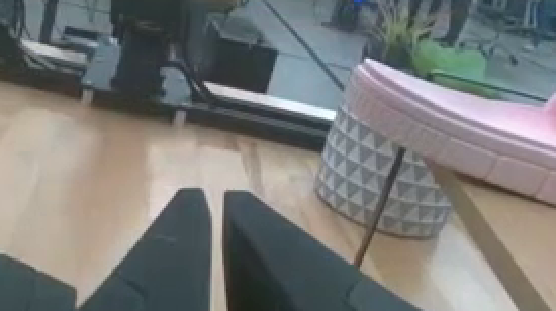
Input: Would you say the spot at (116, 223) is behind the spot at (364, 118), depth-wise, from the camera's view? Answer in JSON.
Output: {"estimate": true}
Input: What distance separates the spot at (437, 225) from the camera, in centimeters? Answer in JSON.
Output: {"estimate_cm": 64.7}
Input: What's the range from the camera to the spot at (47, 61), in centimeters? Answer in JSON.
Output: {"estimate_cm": 71.2}
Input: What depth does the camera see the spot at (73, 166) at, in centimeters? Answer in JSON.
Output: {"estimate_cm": 55.7}
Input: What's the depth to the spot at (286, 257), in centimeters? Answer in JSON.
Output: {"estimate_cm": 8.1}
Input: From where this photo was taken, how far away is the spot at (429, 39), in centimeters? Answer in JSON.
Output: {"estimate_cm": 63.2}
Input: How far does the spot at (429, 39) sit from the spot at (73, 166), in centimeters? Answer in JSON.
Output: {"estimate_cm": 34.1}
